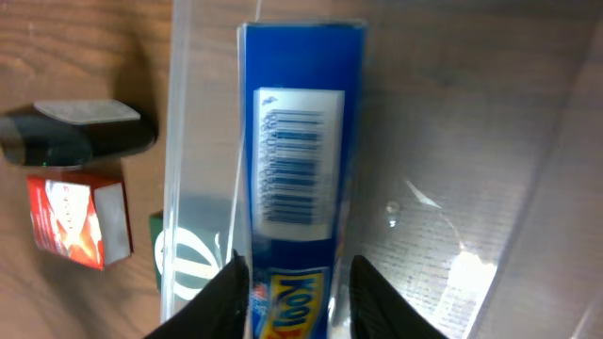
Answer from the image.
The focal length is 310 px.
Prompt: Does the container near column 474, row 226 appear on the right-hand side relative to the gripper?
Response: Yes.

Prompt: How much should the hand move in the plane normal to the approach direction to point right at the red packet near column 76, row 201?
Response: Left: 17.1 cm, then down: 4.8 cm.

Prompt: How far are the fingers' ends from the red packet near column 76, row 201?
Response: 21.9 cm.

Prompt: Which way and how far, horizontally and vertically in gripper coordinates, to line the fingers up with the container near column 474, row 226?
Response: Right: 8.9 cm, then down: 2.0 cm.

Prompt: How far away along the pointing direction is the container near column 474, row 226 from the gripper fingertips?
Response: 5.7 cm.

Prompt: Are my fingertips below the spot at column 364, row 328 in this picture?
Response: No.

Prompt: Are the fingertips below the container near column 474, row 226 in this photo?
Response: Yes.

